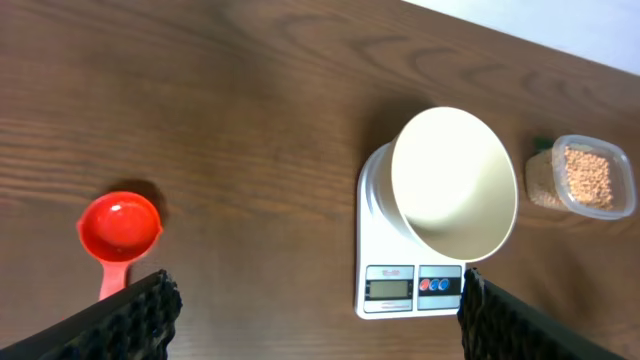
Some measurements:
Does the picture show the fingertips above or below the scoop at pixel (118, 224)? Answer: below
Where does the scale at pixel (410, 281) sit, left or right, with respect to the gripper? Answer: right
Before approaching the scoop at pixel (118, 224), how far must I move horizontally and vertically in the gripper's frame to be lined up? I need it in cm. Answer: left 19.4 cm, then down 10.1 cm
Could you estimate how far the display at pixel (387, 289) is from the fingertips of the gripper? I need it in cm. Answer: approximately 31.1 cm
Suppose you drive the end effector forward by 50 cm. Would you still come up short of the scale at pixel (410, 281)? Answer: no
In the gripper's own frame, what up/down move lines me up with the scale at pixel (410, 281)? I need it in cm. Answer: down 21.1 cm
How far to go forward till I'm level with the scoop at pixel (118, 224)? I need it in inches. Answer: approximately 7.3 in
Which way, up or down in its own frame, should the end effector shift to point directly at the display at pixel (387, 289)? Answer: down
